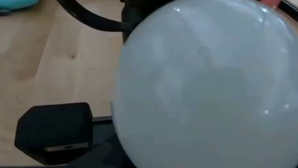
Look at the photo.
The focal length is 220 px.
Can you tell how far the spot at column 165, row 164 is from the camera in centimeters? 6.1 centimeters
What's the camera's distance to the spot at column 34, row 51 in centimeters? 31.1 centimeters
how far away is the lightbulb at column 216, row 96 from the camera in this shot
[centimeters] 5.5 centimeters
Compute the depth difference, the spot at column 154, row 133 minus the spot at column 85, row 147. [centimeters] -8.7 centimeters
